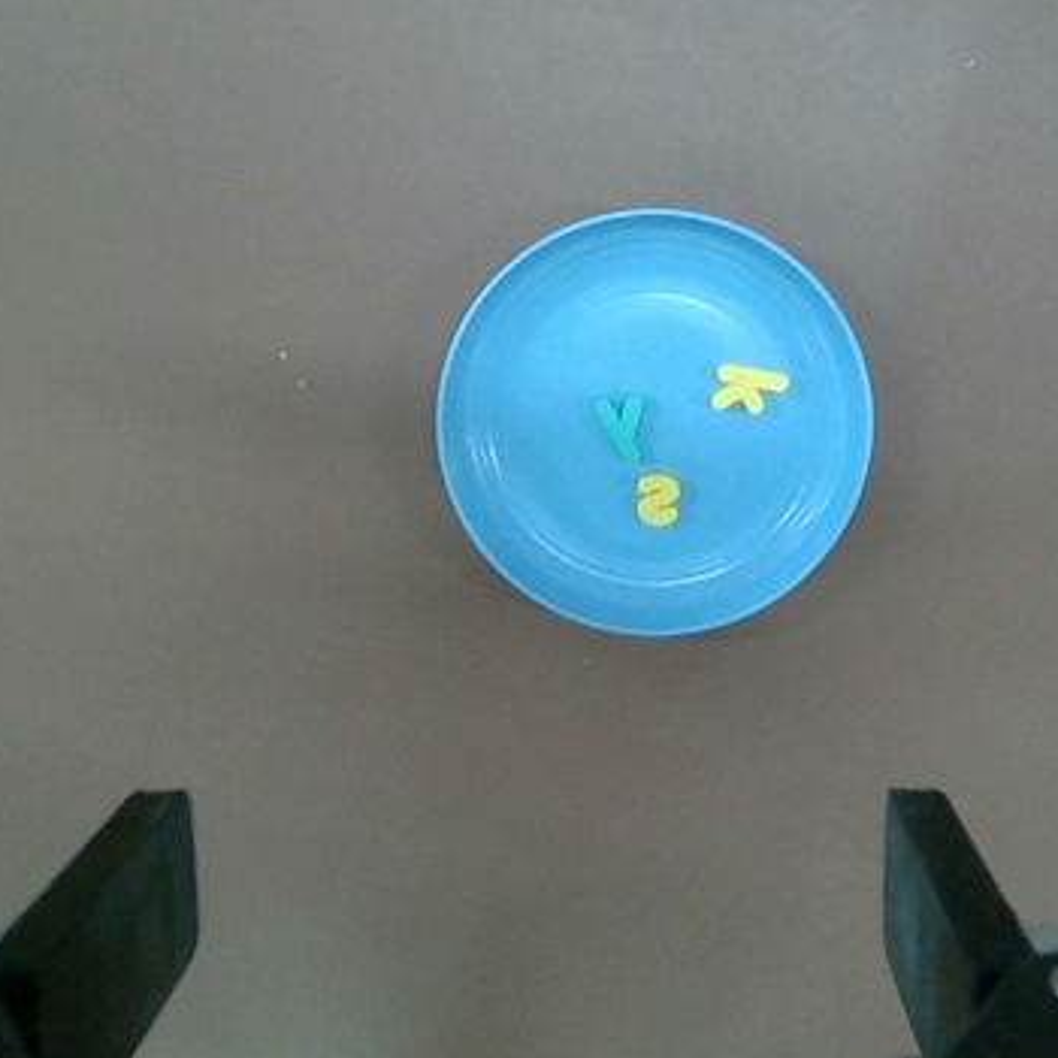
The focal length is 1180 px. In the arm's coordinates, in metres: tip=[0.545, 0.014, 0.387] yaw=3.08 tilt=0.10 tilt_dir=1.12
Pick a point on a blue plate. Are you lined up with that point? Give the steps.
Blue plate: pixel (657, 412)
Where the gripper would land: (628, 352)
Error right in the image ≈ 0.013 m
Error up in the image ≈ -0.028 m
Image right, in the arm's axes = (cos(yaw), sin(yaw)) = (cos(3.08), sin(3.08)) = (-0.998, 0.062)
Image up, in the arm's axes = (-sin(yaw), cos(yaw)) = (-0.062, -0.998)
Move = error right · image right + error up · image up = 0.013 · (-0.998, 0.062) + (-0.028) · (-0.062, -0.998) = (-0.011, 0.029) m
New position = tip + move = (0.545, 0.014) + (-0.011, 0.029) = (0.534, 0.043) m
Distance to move = √((-0.011)² + 0.029²) = 0.031 m
Lined up (within 0.02 m)? 0.031 ≥ 0.02, so no
